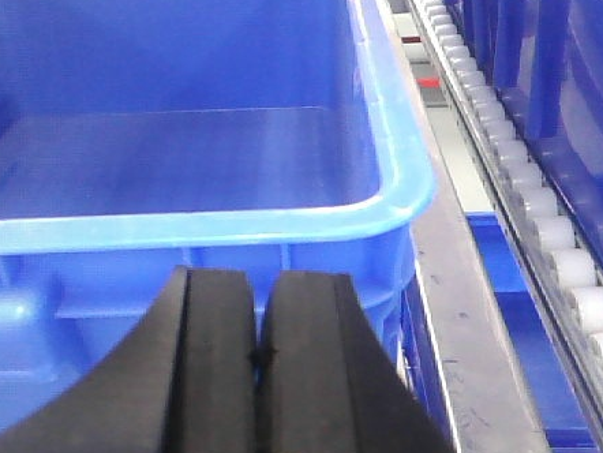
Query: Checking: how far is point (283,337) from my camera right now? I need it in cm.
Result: 10.6 cm.
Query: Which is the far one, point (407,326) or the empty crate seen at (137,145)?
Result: The empty crate seen at (137,145).
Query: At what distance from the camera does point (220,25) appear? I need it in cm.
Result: 56.0 cm.
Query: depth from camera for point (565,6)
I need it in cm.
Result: 44.9 cm.
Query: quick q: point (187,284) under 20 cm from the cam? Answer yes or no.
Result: Yes.
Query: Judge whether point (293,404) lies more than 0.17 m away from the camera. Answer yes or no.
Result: No.
